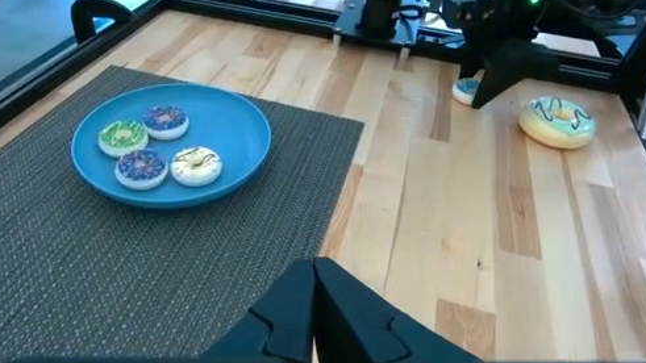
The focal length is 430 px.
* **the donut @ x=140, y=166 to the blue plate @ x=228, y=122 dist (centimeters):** 12
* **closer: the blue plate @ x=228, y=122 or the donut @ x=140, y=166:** donut
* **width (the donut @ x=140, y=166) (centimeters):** 5
